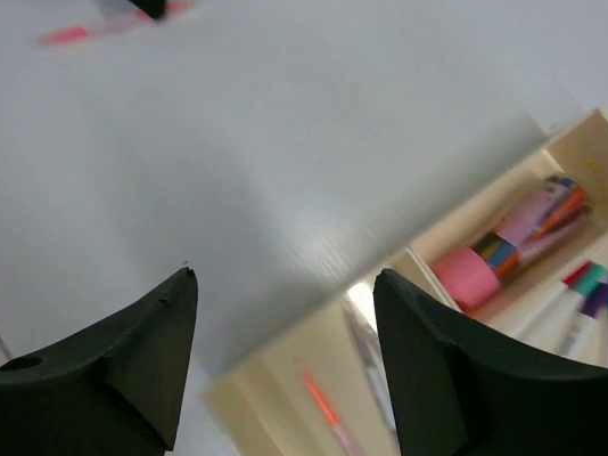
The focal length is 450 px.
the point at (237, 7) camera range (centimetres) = 38.1
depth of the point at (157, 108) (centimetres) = 37.1
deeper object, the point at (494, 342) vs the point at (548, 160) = point at (548, 160)
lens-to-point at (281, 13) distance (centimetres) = 38.1
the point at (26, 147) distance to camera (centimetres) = 36.6
